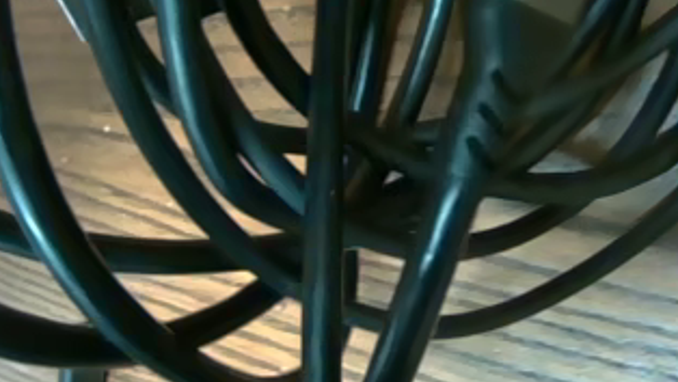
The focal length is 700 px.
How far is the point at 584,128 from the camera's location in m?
0.12

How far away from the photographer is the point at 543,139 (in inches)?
4.11

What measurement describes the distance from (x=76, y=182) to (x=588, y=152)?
13.1 cm

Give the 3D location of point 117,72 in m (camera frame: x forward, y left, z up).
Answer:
(0.078, 0.024, 0.013)

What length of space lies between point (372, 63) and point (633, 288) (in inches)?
2.34

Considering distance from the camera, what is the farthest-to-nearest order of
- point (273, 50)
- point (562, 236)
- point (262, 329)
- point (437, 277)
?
point (262, 329) → point (562, 236) → point (273, 50) → point (437, 277)

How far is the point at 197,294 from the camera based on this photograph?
17.3 centimetres

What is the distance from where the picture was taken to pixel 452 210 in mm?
65

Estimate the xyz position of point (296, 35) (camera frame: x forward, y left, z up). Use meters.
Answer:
(0.145, 0.008, 0.032)

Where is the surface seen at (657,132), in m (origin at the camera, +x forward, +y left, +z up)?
(0.107, -0.049, 0.009)

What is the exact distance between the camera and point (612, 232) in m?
0.12

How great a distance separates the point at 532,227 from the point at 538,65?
0.200ft

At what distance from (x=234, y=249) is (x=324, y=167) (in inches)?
0.69

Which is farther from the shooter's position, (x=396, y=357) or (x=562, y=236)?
(x=562, y=236)

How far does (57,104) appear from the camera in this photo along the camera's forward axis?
0.19 metres

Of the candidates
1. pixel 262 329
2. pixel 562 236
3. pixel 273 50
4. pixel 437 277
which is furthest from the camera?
pixel 262 329

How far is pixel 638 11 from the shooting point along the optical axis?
10.5 centimetres

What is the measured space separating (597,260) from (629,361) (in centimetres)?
2.2

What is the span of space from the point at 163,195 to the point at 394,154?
91 mm

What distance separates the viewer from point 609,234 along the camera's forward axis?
120 millimetres

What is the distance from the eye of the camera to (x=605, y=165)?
0.10 meters

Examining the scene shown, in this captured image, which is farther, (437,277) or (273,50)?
(273,50)

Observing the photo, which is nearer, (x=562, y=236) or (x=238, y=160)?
(x=238, y=160)
